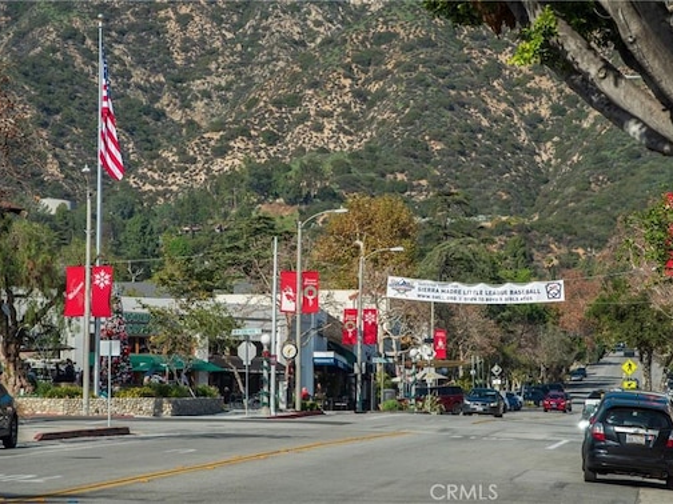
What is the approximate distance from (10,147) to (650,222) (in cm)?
1727

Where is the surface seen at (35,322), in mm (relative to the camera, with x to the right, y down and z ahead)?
(-12885, 3000, 61705)

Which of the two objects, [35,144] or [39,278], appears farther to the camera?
[39,278]

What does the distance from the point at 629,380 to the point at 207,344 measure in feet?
75.1

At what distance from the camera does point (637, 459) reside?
26.6 meters

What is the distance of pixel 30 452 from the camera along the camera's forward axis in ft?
101

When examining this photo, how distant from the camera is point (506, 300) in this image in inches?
2804

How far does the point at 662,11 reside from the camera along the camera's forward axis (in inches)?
571

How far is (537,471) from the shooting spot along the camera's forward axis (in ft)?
93.0

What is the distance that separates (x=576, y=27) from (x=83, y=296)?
38.0 m

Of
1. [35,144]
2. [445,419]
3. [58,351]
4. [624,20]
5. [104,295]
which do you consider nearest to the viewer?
[624,20]

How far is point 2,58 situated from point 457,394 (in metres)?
44.9

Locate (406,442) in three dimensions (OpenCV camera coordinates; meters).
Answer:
(1.84, 5.00, 37.99)

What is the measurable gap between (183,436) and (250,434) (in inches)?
105

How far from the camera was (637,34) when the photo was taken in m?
14.4

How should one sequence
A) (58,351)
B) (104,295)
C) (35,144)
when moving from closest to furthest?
(35,144) → (104,295) → (58,351)

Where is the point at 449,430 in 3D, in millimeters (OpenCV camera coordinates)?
(3720, 5879, 47700)

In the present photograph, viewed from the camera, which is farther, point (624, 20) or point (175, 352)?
point (175, 352)

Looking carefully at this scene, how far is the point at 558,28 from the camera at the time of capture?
50.7 feet

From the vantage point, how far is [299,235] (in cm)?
6786

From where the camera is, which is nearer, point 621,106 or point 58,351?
point 621,106

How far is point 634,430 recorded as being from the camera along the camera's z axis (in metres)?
26.7

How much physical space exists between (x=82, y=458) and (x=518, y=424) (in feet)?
103
